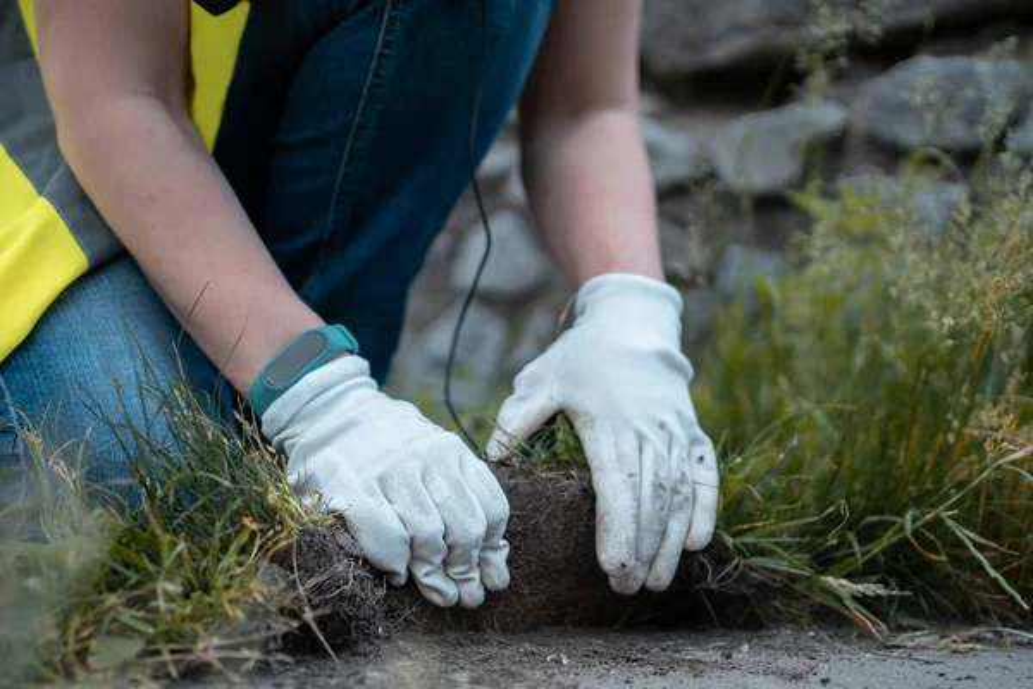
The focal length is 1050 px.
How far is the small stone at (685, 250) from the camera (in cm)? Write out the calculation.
Edges: (678, 224), (685, 284)
Physical size ≈ 15.9 cm
Size in pixels = √((685 − 678)² + (284 − 224)²) = 60 px
Depth = focal length × physical size / size in pixels = 1050 × 15.9 / 60 = 278.2 cm
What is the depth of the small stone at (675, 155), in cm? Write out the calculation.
Edges: (644, 116), (664, 192)
Physical size ≈ 20.4 cm
Size in pixels = √((664 − 644)² + (192 − 116)²) = 79 px
Depth = focal length × physical size / size in pixels = 1050 × 20.4 / 79 = 271.1 cm
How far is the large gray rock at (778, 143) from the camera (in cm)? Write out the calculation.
Edges: (826, 101), (739, 192)
Physical size ≈ 31.1 cm
Size in pixels = √((826 − 739)² + (192 − 101)²) = 126 px
Depth = focal length × physical size / size in pixels = 1050 × 31.1 / 126 = 259.2 cm
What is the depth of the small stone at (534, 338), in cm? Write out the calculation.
Edges: (556, 306), (510, 372)
Physical size ≈ 21.2 cm
Size in pixels = √((556 − 510)² + (372 − 306)²) = 80 px
Depth = focal length × physical size / size in pixels = 1050 × 21.2 / 80 = 278.2 cm
